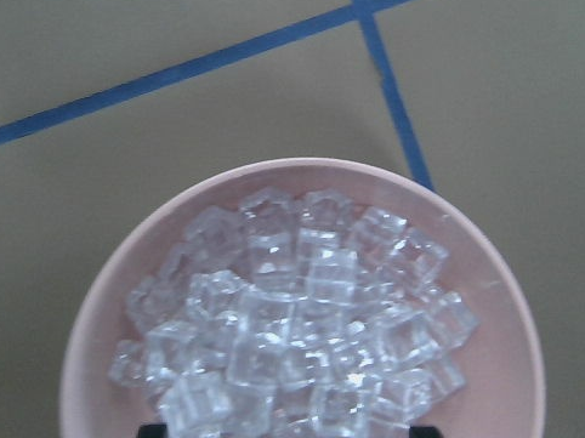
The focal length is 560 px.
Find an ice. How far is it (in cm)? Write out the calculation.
Location: (129, 368)
Opposite edges: (123, 386), (134, 342)
Size in pixels = sqrt((134 - 123)^2 + (386 - 342)^2) = 45 px
Physical size ≈ 2.1 cm
Depth = focal length * physical size / size in pixels = 560 * 2.1 / 45 = 26.1 cm
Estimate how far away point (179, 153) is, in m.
0.332
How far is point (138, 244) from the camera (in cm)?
23.8
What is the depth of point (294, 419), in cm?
27.3
